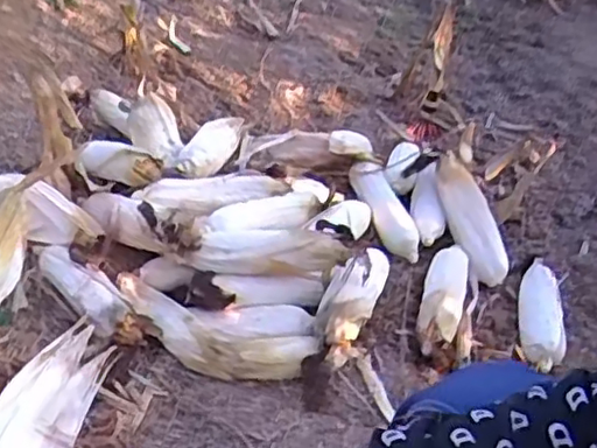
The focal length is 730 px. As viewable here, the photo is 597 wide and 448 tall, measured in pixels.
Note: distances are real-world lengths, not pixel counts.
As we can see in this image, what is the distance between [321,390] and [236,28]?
1115 mm

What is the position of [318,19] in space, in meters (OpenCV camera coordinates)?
(0.053, -0.533, 1.904)

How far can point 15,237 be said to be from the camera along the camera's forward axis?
86.3 centimetres

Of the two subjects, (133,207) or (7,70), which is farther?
(7,70)

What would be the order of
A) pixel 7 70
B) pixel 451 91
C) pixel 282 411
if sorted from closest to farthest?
pixel 282 411 < pixel 7 70 < pixel 451 91

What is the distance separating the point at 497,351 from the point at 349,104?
710 millimetres

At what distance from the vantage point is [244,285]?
1.058 m

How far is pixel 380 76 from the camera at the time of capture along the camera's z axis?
1.798 m

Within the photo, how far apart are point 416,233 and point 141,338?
49.7 centimetres

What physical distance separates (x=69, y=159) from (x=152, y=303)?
0.291 m

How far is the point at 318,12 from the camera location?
1962mm

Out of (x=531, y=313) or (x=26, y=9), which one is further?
(x=26, y=9)

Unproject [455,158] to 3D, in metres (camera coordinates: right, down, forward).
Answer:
(0.273, -0.115, 1.284)

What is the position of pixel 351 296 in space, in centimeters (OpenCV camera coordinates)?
(7.5, 10.4, 104.1)

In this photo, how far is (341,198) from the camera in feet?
4.114

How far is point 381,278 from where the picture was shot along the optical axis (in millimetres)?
1107

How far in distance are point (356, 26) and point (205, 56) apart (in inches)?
19.37

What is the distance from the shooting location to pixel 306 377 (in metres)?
1.012

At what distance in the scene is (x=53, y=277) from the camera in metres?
1.053

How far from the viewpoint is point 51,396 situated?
767mm

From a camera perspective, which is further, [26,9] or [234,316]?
[26,9]

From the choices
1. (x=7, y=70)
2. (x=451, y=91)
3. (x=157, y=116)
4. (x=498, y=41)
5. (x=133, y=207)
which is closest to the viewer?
(x=133, y=207)

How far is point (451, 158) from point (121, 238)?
58.2 centimetres
